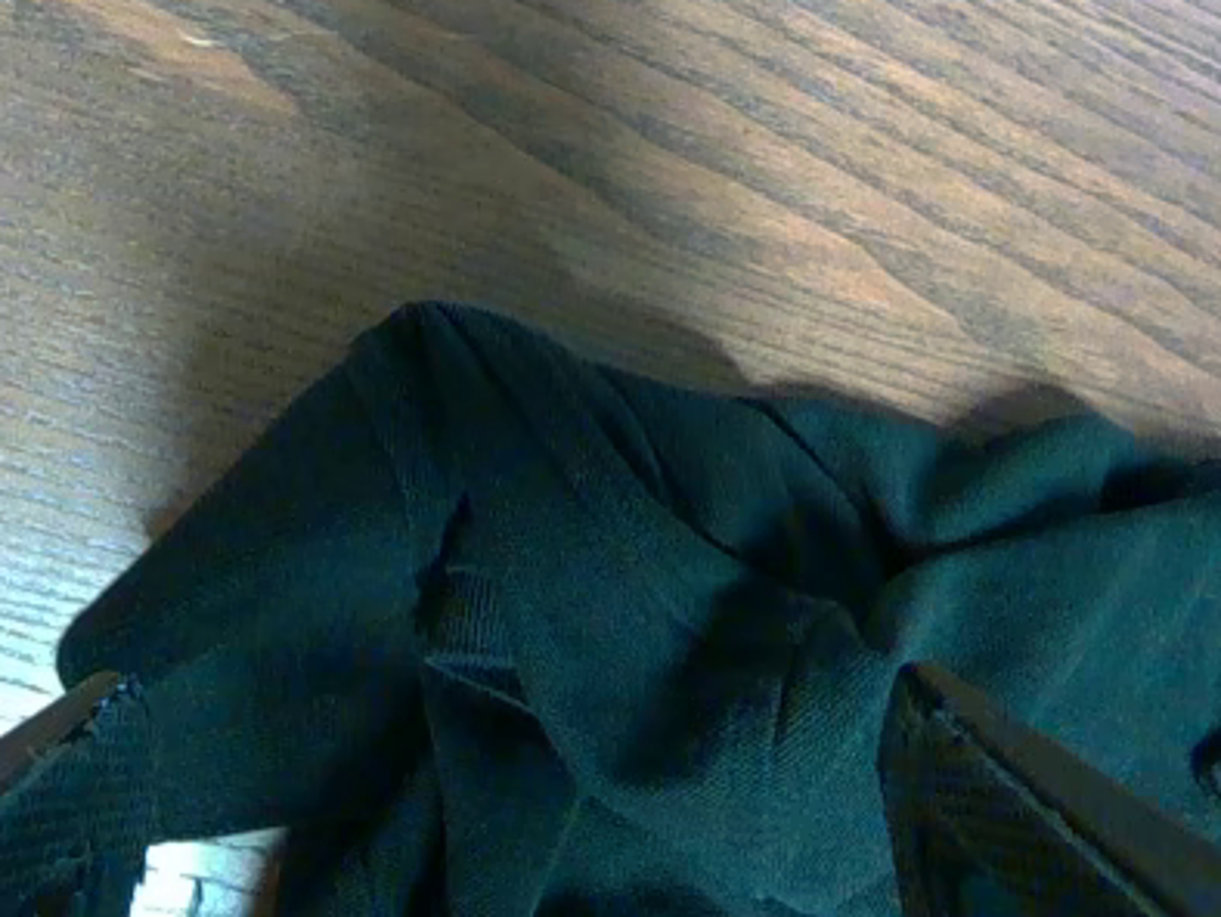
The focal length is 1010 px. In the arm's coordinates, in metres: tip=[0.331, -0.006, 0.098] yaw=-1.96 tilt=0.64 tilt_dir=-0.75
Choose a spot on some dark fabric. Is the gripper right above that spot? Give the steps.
Dark fabric: pixel (522, 627)
Spot straight below the gripper: (361, 611)
Gap right in the image ≈ 0.031 m
Gap up in the image ≈ -0.004 m
Image right, in the arm's axes = (cos(yaw), sin(yaw)) = (cos(-1.96), sin(-1.96)) = (-0.379, -0.925)
Image up, in the arm's axes = (-sin(yaw), cos(yaw)) = (0.925, -0.379)
Move = gap right · image right + gap up · image up = 0.031 · (-0.379, -0.925) + (-0.004) · (0.925, -0.379) = (-0.015, -0.027) m
Goal = tip + move = (0.331, -0.006) + (-0.015, -0.027) = (0.316, -0.033) m
Distance to move = √((-0.015)² + (-0.027)²) = 0.031 m
Lined up (within 0.02 m)? 0.031 ≥ 0.02, so no
